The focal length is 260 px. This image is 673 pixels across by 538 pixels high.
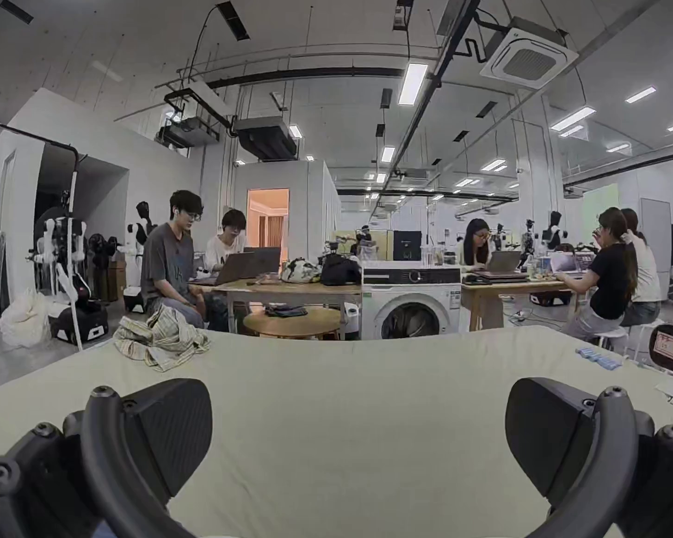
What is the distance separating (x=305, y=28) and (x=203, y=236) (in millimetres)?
4986

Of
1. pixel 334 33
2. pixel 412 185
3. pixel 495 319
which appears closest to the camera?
pixel 495 319

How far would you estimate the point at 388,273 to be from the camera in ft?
4.691

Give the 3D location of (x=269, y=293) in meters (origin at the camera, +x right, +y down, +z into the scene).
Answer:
(-0.382, 0.143, 1.472)

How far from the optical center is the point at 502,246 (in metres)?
5.582

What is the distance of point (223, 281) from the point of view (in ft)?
4.762

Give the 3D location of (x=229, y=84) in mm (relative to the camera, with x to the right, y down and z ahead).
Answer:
(-1837, -2988, 3411)

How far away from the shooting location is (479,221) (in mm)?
2043

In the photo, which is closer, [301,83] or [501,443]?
[501,443]

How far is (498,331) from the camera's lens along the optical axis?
105.4cm

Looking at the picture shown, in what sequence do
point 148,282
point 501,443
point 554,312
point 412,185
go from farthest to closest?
point 412,185 > point 554,312 > point 148,282 > point 501,443

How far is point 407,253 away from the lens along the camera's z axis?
7341 millimetres

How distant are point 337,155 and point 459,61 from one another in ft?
15.073

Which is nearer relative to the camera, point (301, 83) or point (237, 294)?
point (237, 294)

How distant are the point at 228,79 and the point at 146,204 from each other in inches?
93.55

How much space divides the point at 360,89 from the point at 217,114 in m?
3.734

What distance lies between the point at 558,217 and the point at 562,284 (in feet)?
9.753

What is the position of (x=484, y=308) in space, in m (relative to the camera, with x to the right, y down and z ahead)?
(1.197, 0.342, 1.905)

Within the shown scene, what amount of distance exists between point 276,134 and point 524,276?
200.46 inches

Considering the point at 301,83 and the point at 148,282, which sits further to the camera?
the point at 301,83

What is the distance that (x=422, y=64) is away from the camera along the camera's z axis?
262.8cm

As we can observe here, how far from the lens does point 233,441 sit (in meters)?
0.436

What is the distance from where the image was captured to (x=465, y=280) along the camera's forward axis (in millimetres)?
1474
